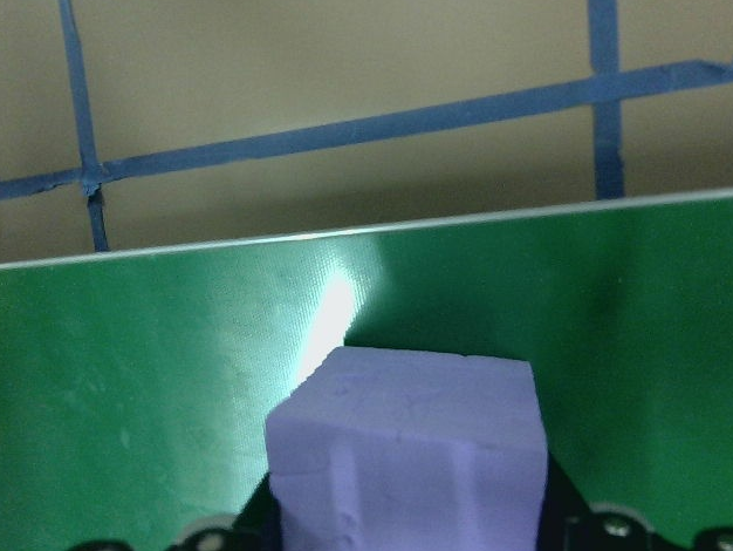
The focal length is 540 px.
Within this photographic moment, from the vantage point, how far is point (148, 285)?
193 millimetres

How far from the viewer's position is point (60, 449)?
0.719ft

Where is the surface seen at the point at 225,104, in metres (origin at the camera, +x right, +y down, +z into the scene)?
(-0.065, -0.079, 0.250)

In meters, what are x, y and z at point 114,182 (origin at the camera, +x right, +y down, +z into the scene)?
(-0.128, -0.047, 0.275)

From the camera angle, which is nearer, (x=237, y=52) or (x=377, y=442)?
(x=377, y=442)

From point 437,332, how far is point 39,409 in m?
0.168

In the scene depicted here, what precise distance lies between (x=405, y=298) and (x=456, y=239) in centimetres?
2.4

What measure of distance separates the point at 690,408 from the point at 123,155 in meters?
0.262

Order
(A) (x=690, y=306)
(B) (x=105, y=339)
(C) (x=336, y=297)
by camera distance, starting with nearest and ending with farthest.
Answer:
(A) (x=690, y=306) → (C) (x=336, y=297) → (B) (x=105, y=339)

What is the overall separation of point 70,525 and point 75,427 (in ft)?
0.146

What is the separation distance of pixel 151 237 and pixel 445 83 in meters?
0.162

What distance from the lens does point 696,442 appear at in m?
0.146

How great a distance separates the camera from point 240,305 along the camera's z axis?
0.183 metres

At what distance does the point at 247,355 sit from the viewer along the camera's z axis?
0.185 m

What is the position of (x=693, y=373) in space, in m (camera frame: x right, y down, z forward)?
(0.087, 0.026, 0.144)

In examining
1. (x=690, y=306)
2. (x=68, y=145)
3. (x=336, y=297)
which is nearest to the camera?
(x=690, y=306)

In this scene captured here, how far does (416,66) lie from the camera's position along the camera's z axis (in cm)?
22.1

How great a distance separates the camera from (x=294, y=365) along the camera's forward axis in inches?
7.08

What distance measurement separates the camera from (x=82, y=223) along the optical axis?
0.937 ft

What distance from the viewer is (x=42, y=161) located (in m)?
0.287

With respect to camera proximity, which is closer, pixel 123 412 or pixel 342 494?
pixel 342 494

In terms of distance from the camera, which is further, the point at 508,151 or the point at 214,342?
the point at 508,151

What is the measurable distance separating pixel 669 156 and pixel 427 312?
4.48 inches
